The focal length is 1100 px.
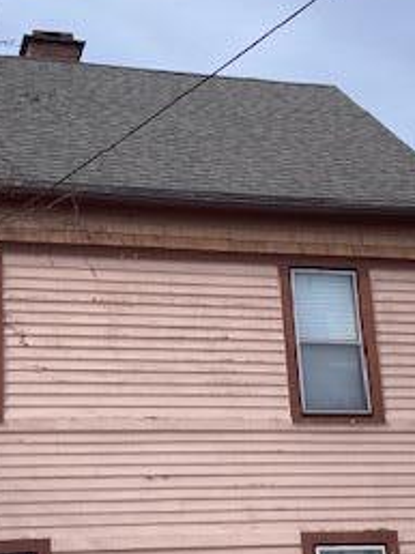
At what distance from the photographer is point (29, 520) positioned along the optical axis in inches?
395

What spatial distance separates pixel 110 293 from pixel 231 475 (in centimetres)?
220

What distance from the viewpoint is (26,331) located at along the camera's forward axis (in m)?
10.7

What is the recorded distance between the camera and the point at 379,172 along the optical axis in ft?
42.3

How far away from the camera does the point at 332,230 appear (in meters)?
12.0

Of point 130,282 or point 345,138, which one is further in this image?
point 345,138

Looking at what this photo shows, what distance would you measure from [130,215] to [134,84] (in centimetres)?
398

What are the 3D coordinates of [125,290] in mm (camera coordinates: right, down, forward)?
(-832, 145, 11189)

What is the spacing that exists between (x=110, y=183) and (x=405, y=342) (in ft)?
11.7

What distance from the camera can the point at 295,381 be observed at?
37.2ft

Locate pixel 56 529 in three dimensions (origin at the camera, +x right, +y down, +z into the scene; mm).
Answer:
(-1400, 2349, 10087)

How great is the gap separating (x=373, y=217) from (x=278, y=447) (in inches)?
111

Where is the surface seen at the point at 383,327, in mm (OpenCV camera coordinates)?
(1893, 547, 11831)

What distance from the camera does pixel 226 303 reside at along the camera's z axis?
452 inches

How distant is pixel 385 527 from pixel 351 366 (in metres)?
1.74

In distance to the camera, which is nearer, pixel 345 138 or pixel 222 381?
pixel 222 381

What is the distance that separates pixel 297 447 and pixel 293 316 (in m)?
1.44

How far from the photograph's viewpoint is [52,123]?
1297 cm

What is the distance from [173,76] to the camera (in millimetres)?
15529

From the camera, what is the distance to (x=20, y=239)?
10.9 metres

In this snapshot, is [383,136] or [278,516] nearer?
[278,516]
